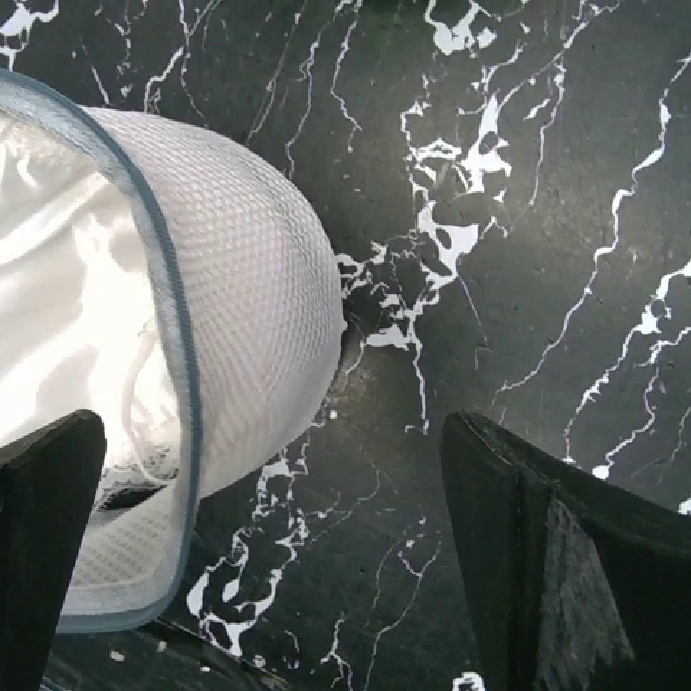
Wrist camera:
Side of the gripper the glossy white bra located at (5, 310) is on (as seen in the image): left
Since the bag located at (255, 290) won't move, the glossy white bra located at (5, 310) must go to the right in the image to meet it.
